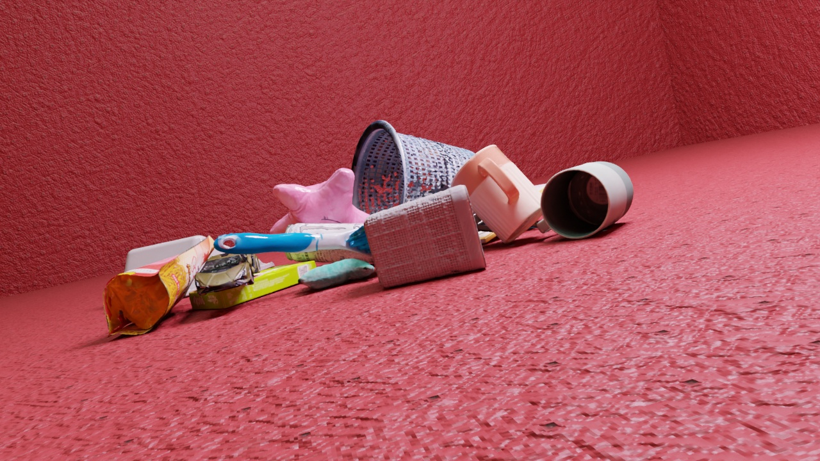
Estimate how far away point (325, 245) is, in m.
0.834
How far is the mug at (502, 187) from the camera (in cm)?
75.4
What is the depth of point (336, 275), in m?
0.721
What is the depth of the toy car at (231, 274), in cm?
74.9
